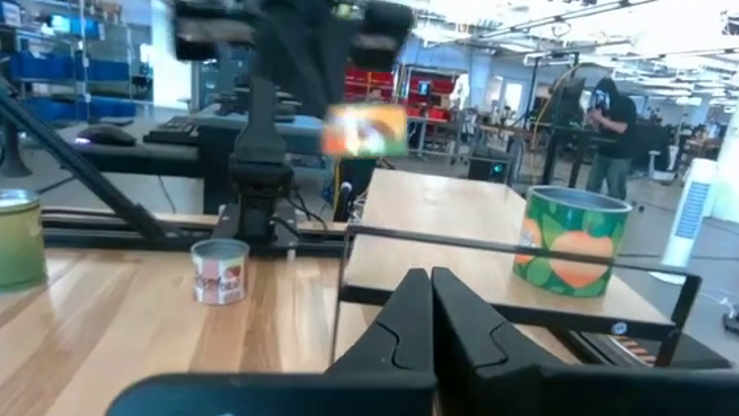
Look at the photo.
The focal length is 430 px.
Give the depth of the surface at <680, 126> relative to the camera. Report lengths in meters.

~4.539 m.

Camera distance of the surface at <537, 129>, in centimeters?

~446.8 cm.

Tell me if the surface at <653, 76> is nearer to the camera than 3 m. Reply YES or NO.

NO.

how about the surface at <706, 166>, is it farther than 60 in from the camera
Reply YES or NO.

YES.

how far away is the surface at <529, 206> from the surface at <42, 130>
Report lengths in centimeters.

~60.2 cm.

